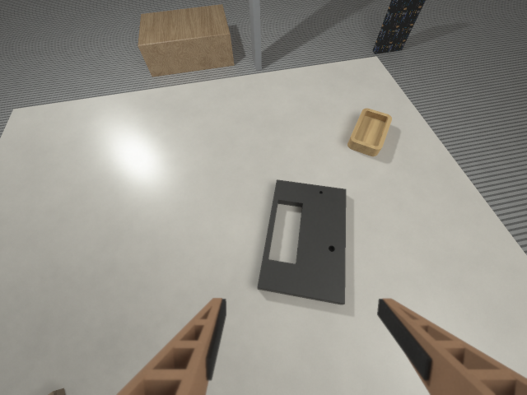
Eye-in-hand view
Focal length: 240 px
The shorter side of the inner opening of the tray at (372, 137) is 3 centimetres.
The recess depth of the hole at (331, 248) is 1 centimetre.
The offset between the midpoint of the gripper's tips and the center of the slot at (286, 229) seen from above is 9 centimetres.
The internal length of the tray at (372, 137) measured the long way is 6 centimetres.
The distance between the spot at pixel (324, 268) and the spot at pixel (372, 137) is 21 centimetres.
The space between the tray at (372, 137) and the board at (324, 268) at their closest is 7 centimetres.
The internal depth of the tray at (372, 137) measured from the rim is 1 centimetre.
